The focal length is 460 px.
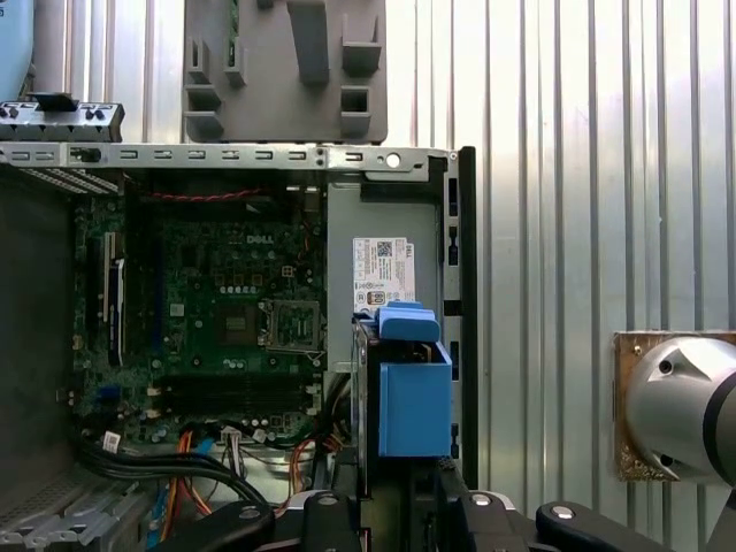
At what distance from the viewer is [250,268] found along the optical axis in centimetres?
45.0

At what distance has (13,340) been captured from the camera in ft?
1.186

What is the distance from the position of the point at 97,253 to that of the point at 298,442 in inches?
10.51

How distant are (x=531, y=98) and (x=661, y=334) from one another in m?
0.289

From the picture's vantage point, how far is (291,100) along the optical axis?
46.9 centimetres

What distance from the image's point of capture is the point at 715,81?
1.653 ft

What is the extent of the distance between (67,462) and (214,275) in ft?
0.737

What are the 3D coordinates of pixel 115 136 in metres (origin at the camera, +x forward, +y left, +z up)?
(0.341, 0.191, 0.110)

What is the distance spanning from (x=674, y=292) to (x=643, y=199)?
107 mm

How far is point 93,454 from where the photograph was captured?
373 mm

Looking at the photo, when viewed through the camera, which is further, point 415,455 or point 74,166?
point 74,166

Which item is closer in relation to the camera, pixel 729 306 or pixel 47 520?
pixel 47 520

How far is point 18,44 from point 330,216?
1.203ft

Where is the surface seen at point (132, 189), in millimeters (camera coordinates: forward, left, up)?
(388, 202, 79)

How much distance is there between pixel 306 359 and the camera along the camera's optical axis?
45.0cm

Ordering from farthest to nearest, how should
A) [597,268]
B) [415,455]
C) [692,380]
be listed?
[597,268]
[692,380]
[415,455]

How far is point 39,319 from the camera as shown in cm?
39.4

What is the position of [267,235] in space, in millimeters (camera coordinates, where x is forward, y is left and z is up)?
(452, 100, 46)

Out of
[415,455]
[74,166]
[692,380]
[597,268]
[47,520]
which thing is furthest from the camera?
[597,268]

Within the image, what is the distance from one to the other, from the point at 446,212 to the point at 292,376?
0.234m

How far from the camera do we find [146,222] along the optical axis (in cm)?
41.5

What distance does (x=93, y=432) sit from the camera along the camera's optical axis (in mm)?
422

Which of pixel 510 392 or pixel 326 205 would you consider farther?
pixel 510 392
